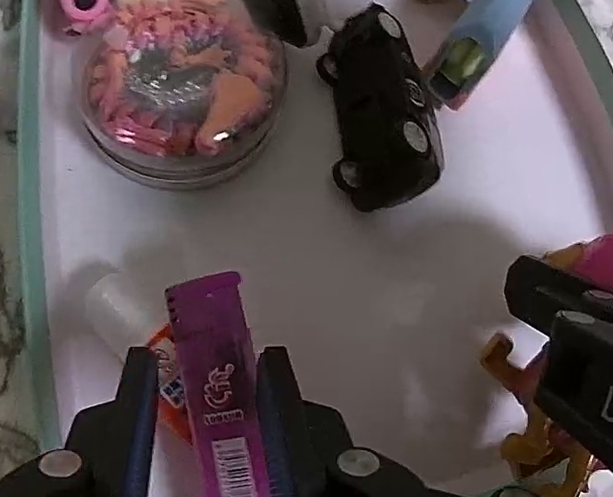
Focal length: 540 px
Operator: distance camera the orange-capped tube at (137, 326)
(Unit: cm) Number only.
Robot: 14.4
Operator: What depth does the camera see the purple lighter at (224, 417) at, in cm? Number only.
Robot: 11.5
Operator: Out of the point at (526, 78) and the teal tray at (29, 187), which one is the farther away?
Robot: point at (526, 78)
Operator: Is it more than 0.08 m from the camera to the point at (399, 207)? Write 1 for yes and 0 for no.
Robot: 1
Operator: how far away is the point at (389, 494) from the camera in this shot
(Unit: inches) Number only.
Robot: 2.9
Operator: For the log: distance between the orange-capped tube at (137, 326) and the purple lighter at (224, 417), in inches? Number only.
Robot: 1.8
